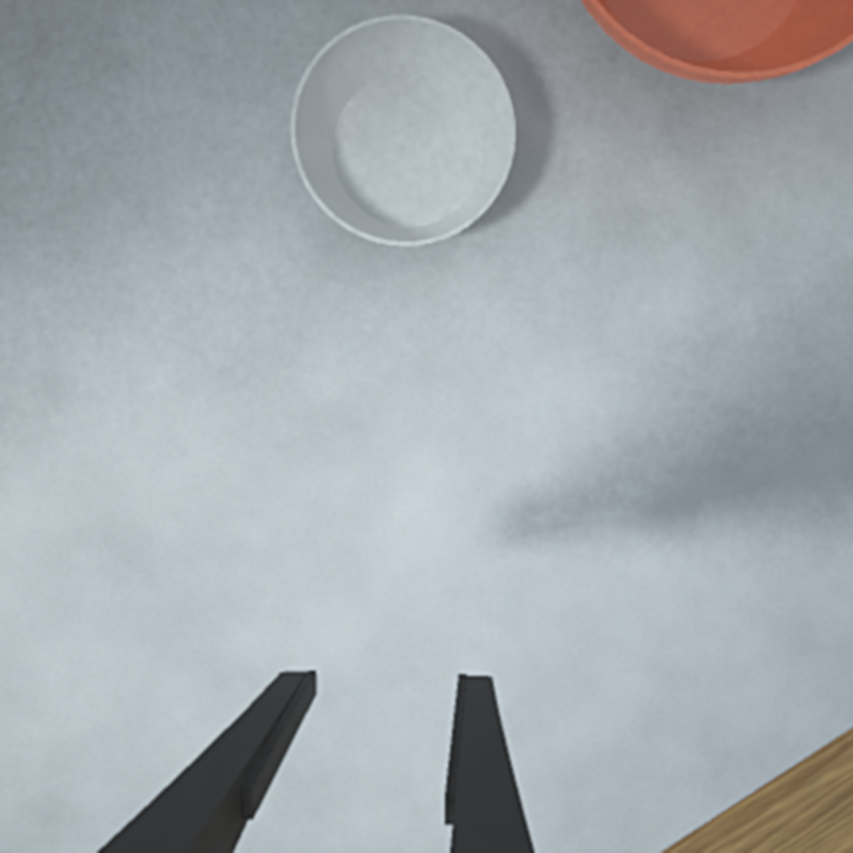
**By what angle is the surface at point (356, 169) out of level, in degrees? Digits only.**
0

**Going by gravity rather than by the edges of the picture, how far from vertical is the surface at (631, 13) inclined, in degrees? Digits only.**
90

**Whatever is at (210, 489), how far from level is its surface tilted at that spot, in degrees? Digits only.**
0

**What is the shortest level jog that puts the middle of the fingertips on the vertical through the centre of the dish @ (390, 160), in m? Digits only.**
0.14

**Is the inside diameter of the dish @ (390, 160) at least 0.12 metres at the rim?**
nope

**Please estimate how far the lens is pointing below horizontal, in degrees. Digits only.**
85

